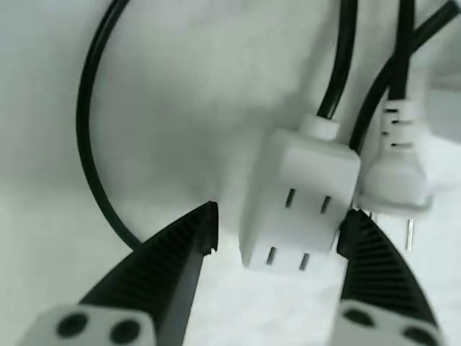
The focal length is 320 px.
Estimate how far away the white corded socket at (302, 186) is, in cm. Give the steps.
Real size ≈ 6.2 cm
Opposite edges: (279, 272), (321, 118)
Size in the image = √((321 − 279)² + (272 − 118)²) = 160 px
Distance = focal length × real size ÷ size in the image = 320 × 6.2 ÷ 160 = 12.4 cm
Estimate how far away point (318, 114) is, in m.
0.119
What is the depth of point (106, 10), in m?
0.108
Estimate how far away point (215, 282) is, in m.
0.148
